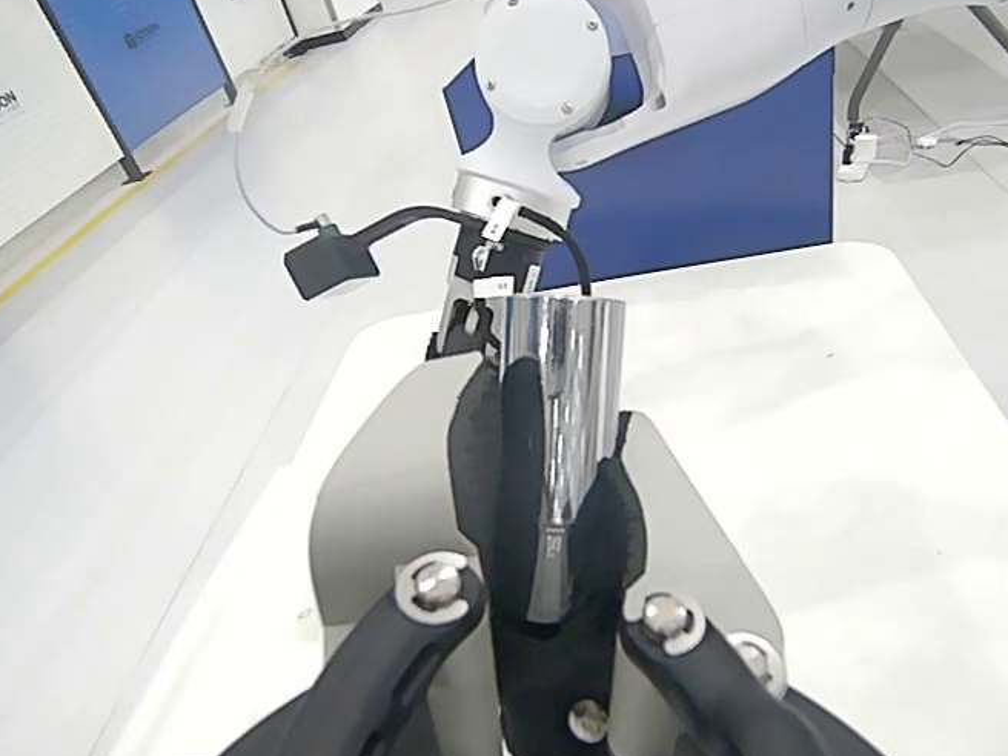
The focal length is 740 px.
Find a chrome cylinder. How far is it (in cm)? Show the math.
Position in the image: (558, 343)
Edges: (503, 456), (601, 462)
Size in the image = √((601 - 503)² + (462 - 456)²) = 98 px
True size ≈ 1.6 cm
Distance = focal length × true size / size in the image = 740 × 1.6 / 98 = 12.1 cm
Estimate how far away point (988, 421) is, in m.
0.532
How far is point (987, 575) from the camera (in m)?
0.435
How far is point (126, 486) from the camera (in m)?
1.802
